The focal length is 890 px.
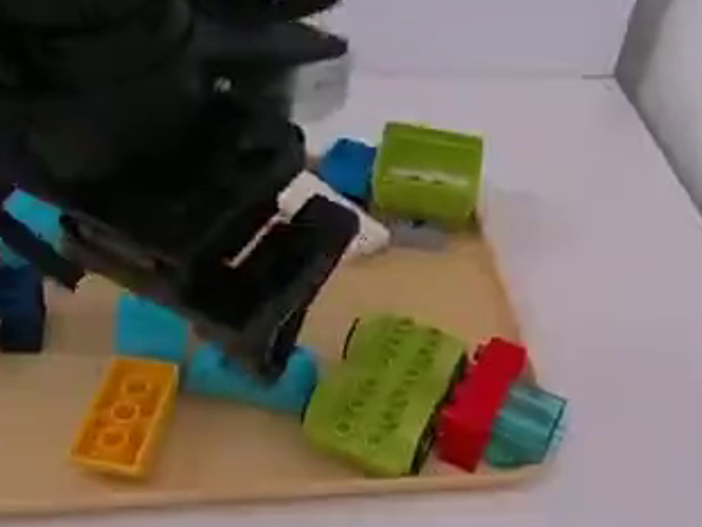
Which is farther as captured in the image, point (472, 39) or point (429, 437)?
point (472, 39)

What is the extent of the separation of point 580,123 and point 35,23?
54.2 cm

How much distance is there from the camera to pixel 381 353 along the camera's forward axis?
45.2cm

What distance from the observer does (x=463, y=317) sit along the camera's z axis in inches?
20.12

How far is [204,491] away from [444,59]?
0.447 meters

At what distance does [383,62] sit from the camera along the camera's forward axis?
72.5 cm

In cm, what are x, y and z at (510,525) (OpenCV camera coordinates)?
(7.6, 12.4, 40.8)

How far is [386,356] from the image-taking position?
0.451m

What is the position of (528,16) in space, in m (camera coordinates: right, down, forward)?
(0.141, -0.193, 0.715)

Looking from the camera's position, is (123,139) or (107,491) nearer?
(123,139)

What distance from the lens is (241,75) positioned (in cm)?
31.4

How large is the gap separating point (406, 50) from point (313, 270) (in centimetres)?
46.8

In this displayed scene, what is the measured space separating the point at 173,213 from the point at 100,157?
2.5 centimetres

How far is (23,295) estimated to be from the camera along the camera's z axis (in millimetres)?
449

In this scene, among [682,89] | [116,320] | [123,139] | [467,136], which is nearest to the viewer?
[123,139]

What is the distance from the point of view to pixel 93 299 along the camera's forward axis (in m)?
0.497

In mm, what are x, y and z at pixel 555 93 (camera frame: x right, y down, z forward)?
(168, -138, 734)

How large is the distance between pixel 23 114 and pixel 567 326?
0.353 m

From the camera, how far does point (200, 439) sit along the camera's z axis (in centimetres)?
43.0

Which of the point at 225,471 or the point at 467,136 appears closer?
the point at 225,471

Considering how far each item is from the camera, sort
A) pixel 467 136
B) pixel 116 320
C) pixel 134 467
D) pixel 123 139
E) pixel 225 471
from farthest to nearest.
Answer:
1. pixel 467 136
2. pixel 116 320
3. pixel 225 471
4. pixel 134 467
5. pixel 123 139

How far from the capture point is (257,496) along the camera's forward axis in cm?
40.6

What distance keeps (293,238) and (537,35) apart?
0.496 m
